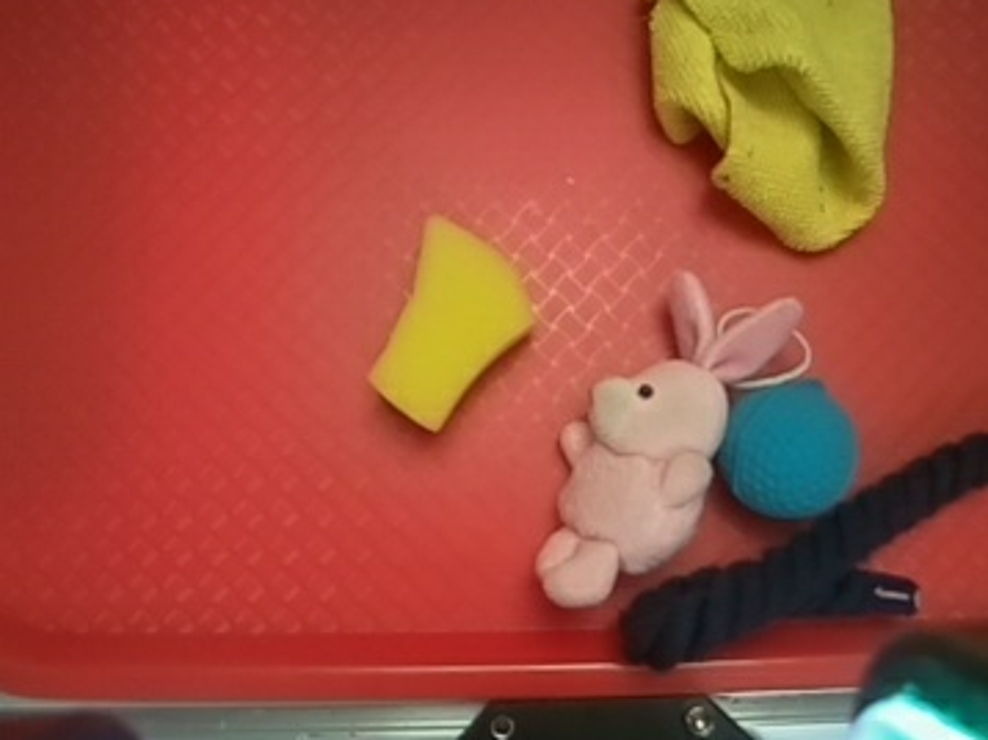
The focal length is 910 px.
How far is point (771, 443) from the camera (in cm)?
27.1
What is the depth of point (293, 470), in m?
0.291
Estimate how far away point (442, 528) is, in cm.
29.1
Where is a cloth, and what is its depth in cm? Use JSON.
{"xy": [785, 89], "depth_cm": 28.6}
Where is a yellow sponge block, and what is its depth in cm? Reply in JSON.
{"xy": [442, 327], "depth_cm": 28.2}
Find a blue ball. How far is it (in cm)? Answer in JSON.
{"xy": [790, 448], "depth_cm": 27.0}
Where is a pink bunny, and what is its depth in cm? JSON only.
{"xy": [647, 448], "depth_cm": 27.0}
